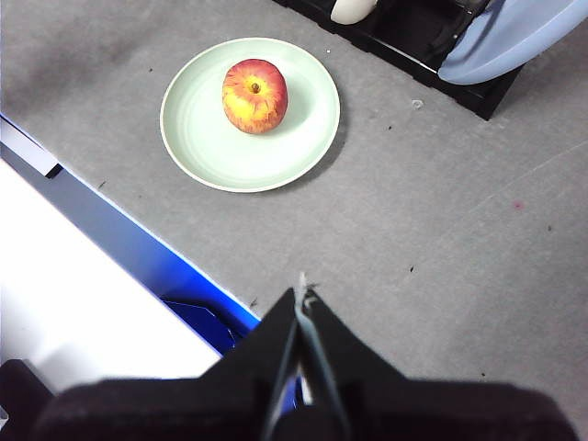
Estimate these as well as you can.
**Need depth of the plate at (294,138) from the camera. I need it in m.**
Somewhere near 0.466 metres.

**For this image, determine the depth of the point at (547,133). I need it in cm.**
Maybe 45.9 centimetres.

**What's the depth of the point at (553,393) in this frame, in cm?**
37.3 centimetres, roughly.

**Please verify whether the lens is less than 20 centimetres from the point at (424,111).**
No

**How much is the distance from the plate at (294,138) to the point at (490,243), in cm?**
About 23.4 centimetres apart.

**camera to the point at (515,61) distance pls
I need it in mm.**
346 millimetres.

